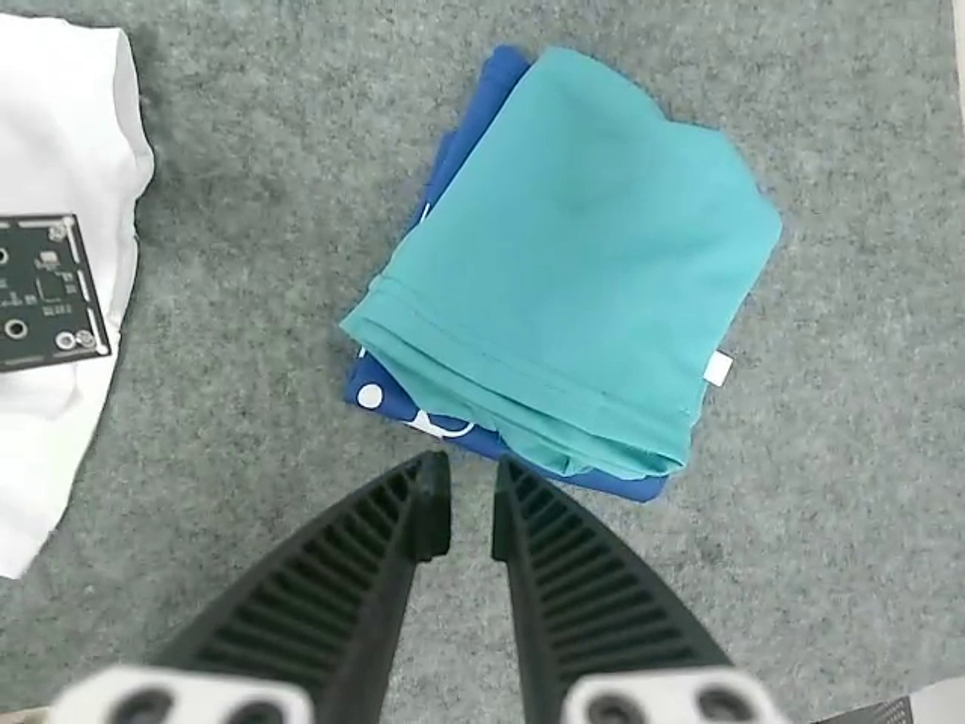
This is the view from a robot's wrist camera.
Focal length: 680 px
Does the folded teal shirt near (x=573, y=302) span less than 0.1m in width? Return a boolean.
false
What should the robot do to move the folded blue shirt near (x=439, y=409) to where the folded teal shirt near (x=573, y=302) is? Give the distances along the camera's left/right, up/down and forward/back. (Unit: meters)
right by 0.055m, up by 0.043m, forward by 0.007m
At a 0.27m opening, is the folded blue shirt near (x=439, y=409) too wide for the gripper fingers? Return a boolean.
false
